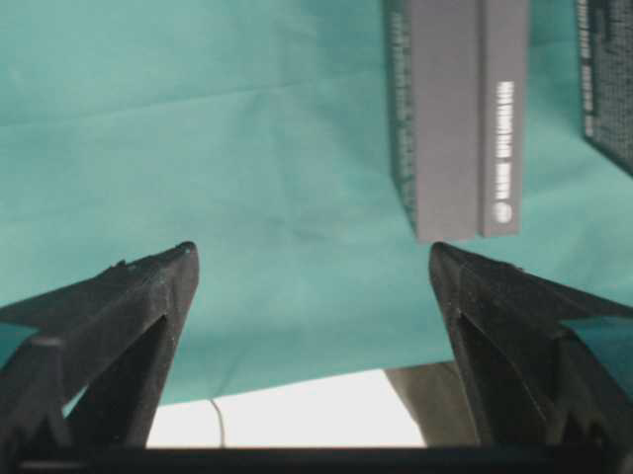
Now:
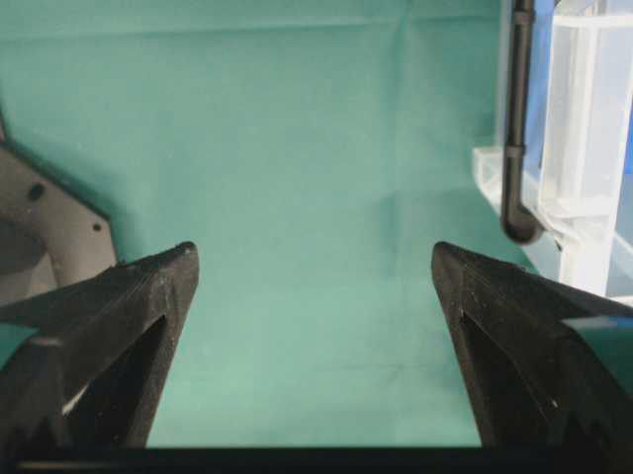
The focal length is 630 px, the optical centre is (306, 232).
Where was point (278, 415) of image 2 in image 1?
[129, 170]
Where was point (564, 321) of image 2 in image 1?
on the gripper
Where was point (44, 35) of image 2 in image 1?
out of view
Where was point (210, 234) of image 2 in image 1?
out of view
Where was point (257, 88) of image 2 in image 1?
out of view
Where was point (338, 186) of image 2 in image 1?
out of view
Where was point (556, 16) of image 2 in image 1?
out of view
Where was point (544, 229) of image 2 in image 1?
out of view
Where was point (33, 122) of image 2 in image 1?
out of view
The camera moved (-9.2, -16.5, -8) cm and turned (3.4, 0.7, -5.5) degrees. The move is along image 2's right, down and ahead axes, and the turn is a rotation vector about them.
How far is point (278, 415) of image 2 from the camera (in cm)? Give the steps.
Match in image 1: (129, 170)
Lens distortion: small
With the camera's turn undone = (129, 170) rotated by (-3.4, -0.7, 5.5) degrees = (127, 190)
Disparity in y = 190 - 415 = -225 px
Pixels from centre = 190 - 232 = -42 px
Depth = (focal length * move down - pixels from centre * move ahead) / disparity = (630 * (-16.5) - (-42) * (-8)) / (-225) = (-10395 - 336) / (-225) = -10731 / (-225) = 47.7 cm
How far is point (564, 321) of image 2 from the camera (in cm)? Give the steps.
Match in image 1: it moves with the camera, so can't triangulate
Depth ≈ 10.4 cm
